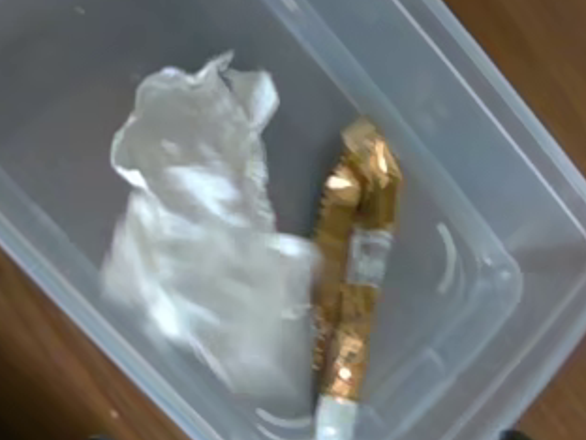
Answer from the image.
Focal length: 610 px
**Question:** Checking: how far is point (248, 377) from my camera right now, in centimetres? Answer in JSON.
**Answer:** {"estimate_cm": 31.5}

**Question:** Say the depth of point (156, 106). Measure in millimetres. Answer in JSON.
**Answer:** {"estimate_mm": 311}

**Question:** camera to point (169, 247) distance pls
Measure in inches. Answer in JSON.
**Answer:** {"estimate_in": 11.6}

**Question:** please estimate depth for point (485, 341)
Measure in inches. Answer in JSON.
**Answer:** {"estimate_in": 13.7}

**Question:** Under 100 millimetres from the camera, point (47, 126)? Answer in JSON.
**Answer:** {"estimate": false}

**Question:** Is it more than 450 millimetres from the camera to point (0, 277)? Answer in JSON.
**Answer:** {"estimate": false}

